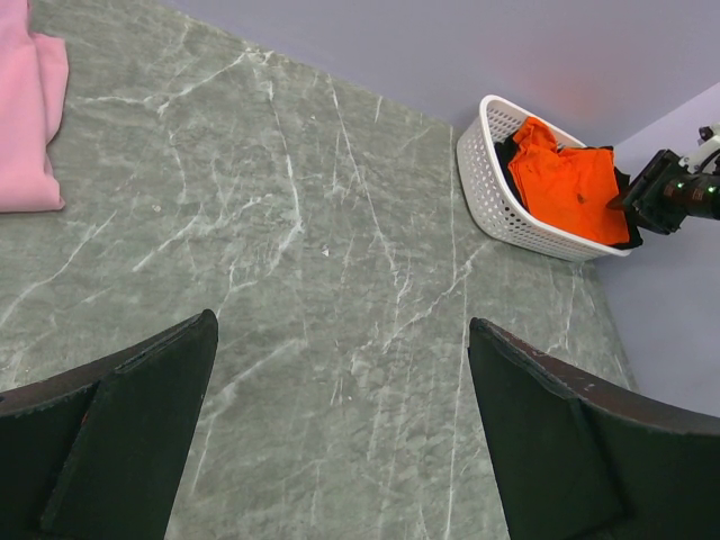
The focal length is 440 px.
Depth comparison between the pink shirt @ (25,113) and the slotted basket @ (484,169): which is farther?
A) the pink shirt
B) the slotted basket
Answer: B
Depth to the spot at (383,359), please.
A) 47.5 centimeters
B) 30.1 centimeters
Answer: A
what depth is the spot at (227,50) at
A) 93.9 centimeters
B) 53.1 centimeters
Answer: B
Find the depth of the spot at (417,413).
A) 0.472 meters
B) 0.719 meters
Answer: A
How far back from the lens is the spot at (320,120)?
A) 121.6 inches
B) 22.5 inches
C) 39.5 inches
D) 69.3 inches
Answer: B
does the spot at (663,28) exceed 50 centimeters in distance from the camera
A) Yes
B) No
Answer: A
